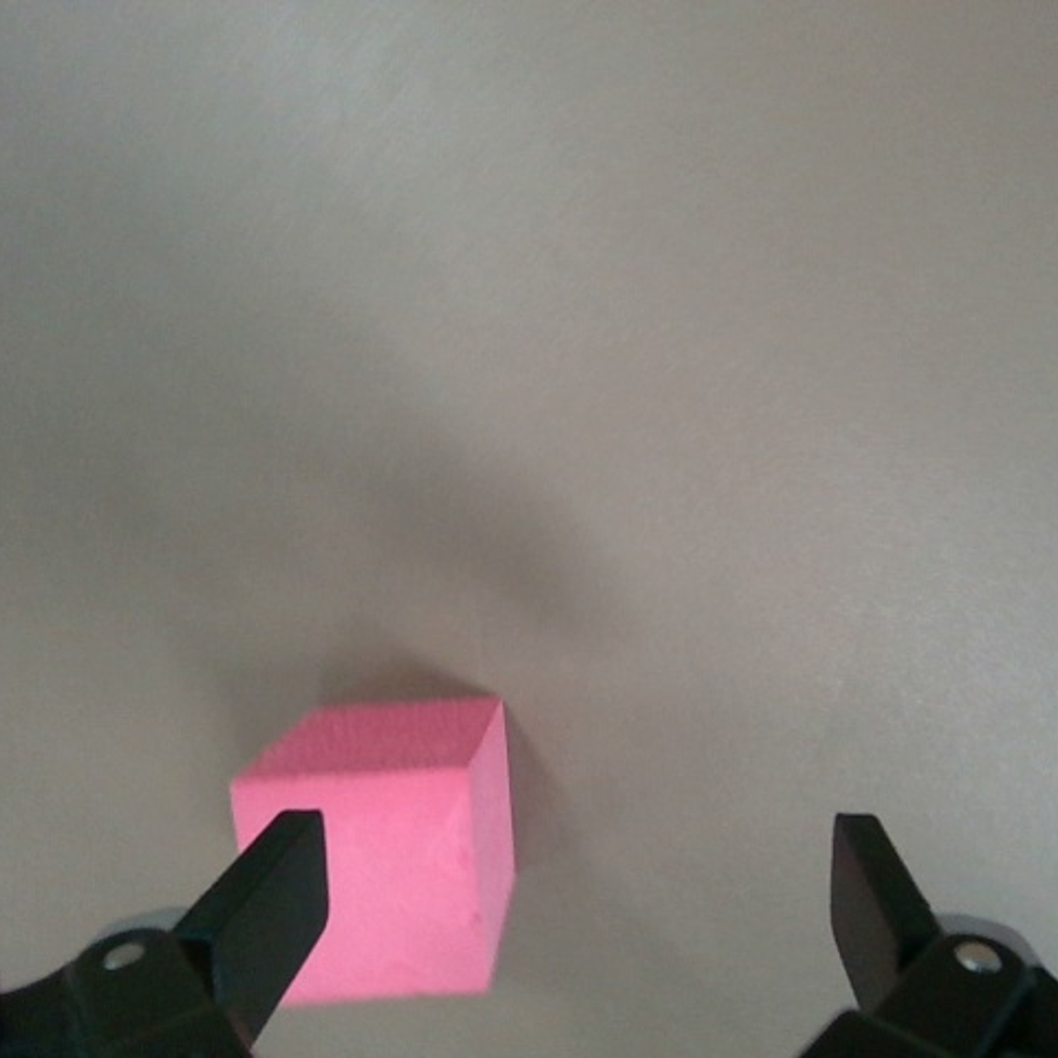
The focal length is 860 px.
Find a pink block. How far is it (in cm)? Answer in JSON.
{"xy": [408, 776], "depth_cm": 21.0}
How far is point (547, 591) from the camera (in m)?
0.262
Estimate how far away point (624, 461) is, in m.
0.258
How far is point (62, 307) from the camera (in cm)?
25.0
